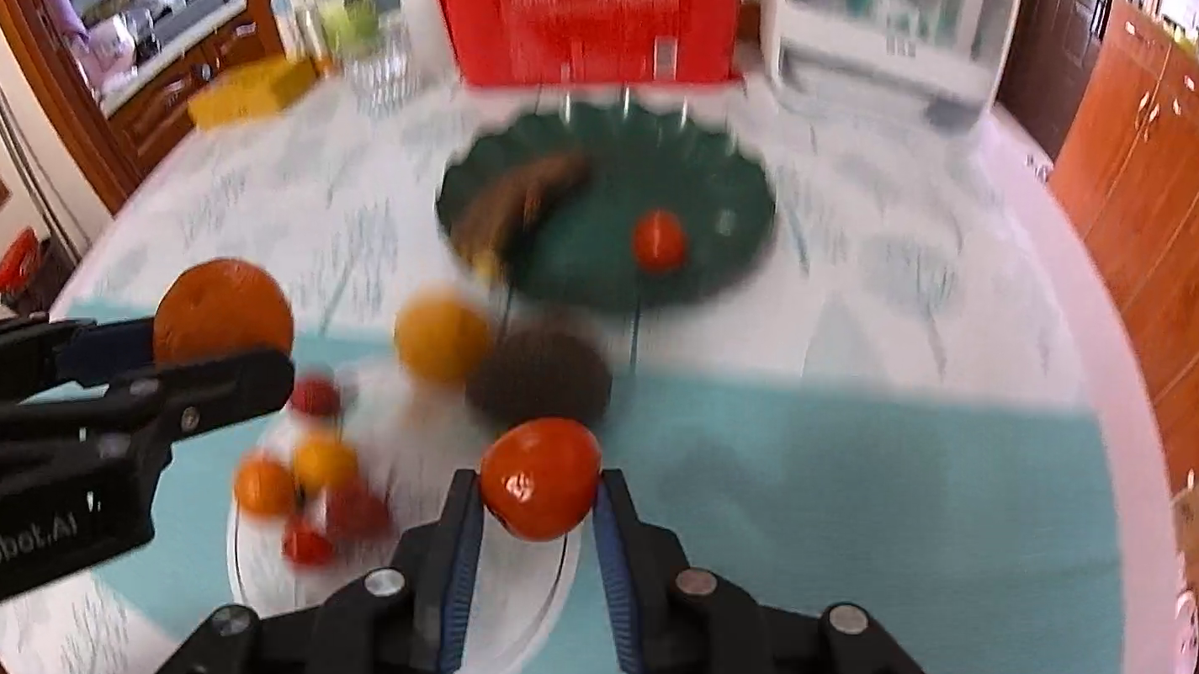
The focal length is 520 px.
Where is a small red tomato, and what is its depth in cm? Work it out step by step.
Position in the image: (542, 476)
Edges: (540, 417), (540, 541)
Apparent span = 541 − 417 = 124 px
True span ≈ 2.9 cm
Distance = focal length × true span ÷ apparent span = 520 × 2.9 ÷ 124 = 12.2 cm
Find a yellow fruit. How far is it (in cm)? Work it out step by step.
Position in the image: (443, 336)
Edges: (410, 377), (466, 301)
Apparent span = √((466 − 410)² + (377 − 301)²) = 94 px
True span ≈ 5.1 cm
Distance = focal length × true span ÷ apparent span = 520 × 5.1 ÷ 94 = 28.2 cm
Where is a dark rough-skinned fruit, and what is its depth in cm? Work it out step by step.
Position in the image: (540, 378)
Edges: (470, 376), (611, 373)
Apparent span = √((611 − 470)² + (376 − 373)²) = 141 px
True span ≈ 6.8 cm
Distance = focal length × true span ÷ apparent span = 520 × 6.8 ÷ 141 = 25.1 cm
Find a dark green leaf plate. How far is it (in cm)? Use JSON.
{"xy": [713, 184], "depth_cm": 35.5}
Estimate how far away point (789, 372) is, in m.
0.272
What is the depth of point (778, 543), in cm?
22.0
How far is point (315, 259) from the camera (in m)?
0.375
